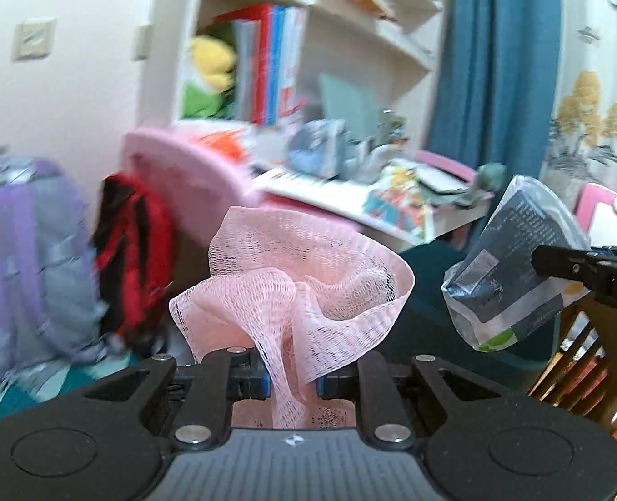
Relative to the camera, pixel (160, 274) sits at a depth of 0.587 meters.
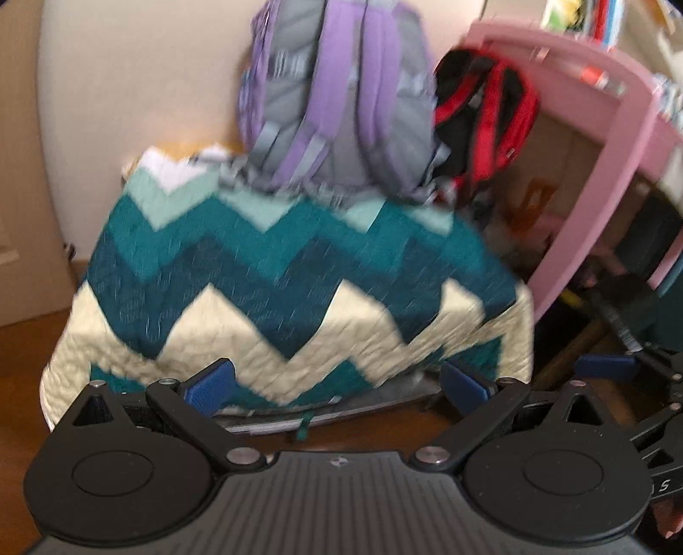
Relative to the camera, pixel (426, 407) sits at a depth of 0.639 meters.
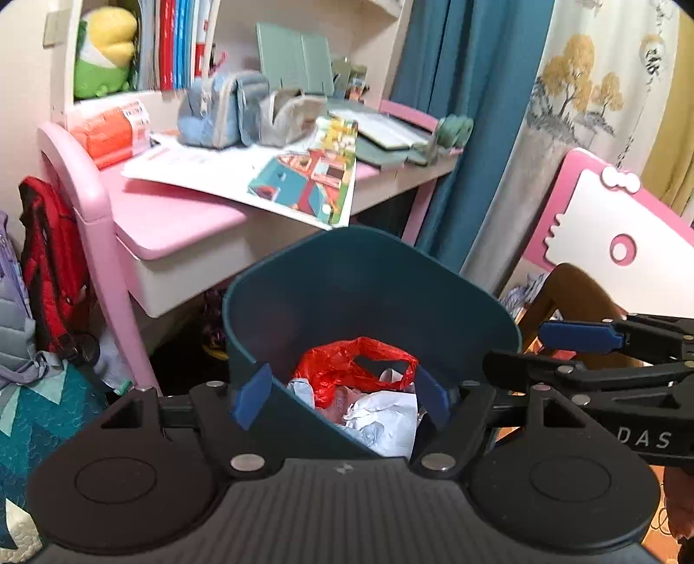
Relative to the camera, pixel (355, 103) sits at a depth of 0.935 meters.
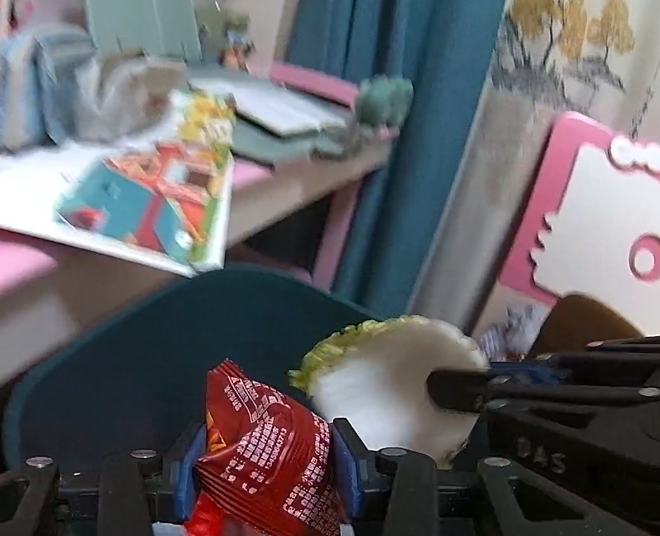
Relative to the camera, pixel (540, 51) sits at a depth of 0.897 meters.
